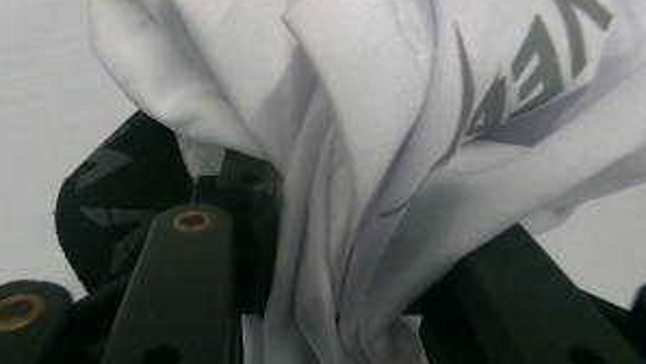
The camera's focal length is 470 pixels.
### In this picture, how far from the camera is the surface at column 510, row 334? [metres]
0.058 m or so.

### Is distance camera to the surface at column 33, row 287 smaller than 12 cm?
yes

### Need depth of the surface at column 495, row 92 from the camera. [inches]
Roughly 2.7 in.

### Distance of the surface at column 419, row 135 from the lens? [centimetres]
7.0 cm, roughly.

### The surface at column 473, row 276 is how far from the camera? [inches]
2.7 in from the camera.

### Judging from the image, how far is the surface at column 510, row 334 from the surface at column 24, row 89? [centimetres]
~15.9 cm

